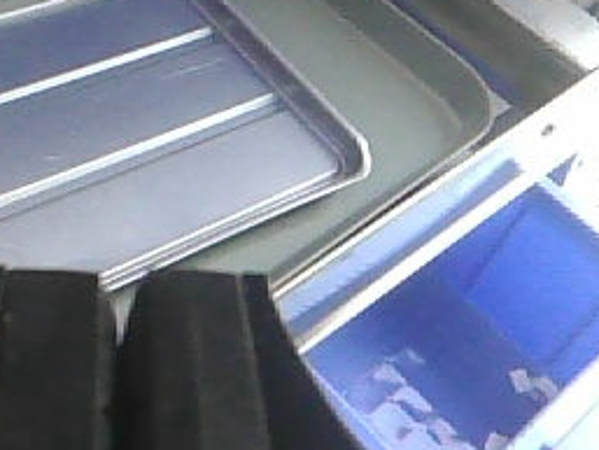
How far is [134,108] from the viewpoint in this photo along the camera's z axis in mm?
447

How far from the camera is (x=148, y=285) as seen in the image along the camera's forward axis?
10.8 cm

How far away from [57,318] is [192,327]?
1.2 cm

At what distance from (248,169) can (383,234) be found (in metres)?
0.056

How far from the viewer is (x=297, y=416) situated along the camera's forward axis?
0.306 feet

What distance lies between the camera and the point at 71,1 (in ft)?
1.560

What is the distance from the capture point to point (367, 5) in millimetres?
528

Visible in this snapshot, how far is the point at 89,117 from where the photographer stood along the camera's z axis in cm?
43.8

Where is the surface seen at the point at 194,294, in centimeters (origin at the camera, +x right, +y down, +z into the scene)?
(-1.0, 0.6, 10.7)

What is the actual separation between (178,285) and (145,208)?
0.311 m

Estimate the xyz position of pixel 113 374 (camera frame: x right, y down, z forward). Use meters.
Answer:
(-0.016, 0.013, 0.098)

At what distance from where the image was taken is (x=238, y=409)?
0.092 meters

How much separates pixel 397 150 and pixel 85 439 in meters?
0.397

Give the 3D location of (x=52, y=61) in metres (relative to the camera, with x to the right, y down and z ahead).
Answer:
(-0.098, -0.065, 0.450)

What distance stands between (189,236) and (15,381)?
0.321 meters

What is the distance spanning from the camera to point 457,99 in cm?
50.4

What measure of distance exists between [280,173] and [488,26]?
16.2cm

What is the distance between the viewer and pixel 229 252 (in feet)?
1.366
